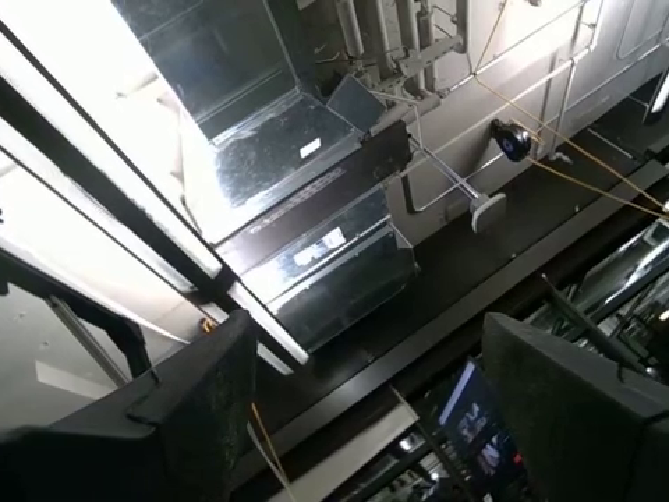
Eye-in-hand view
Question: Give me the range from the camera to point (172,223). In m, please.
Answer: 1.56 metres

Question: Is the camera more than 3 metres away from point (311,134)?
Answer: No

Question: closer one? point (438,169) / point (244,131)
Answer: Point (244,131)

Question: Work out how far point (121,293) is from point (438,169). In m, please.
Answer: 2.26 metres

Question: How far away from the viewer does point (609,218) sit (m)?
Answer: 3.44 metres

